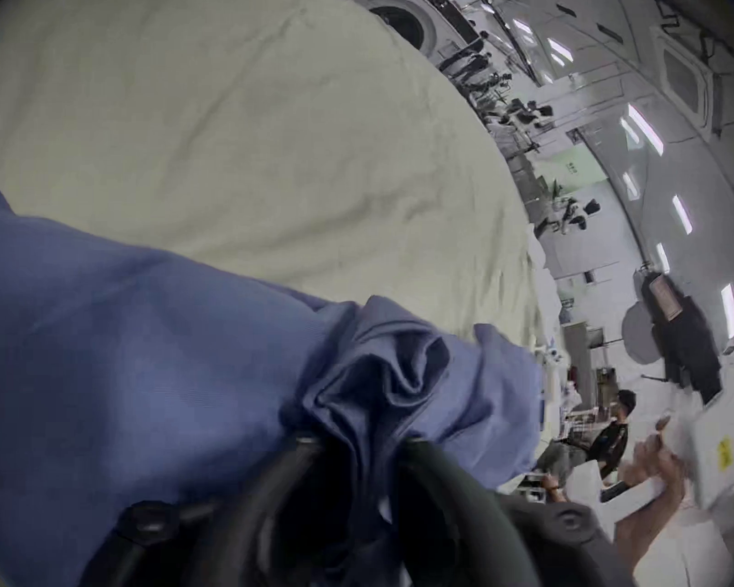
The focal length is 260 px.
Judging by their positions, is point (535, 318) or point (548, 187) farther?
point (548, 187)

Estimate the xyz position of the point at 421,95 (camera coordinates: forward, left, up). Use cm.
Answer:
(30.4, -8.2, 29.0)

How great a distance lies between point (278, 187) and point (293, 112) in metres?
0.06

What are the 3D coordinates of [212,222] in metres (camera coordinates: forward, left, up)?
(0.088, 0.060, 0.029)

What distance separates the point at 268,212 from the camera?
0.11 metres

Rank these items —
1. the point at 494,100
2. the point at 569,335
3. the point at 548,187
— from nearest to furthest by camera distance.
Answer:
the point at 569,335 < the point at 548,187 < the point at 494,100

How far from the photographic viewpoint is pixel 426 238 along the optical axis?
0.652 feet

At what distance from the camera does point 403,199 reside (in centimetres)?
18.7

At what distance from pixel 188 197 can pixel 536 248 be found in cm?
82.8

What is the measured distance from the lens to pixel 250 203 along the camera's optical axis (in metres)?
0.10

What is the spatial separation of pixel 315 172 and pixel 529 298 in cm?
47.1

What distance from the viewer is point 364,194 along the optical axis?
0.509 feet

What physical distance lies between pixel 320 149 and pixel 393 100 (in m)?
0.16

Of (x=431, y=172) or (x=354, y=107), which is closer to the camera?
(x=354, y=107)

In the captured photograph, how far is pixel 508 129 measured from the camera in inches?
132.76

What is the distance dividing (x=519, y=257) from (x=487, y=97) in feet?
22.94

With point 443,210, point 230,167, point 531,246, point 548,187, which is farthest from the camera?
point 548,187

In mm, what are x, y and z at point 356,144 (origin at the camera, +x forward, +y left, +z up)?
(161, 6, 103)

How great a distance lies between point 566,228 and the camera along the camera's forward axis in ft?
10.33

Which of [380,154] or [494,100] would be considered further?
[494,100]

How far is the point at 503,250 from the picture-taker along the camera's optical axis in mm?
367

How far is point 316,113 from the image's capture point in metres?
0.14
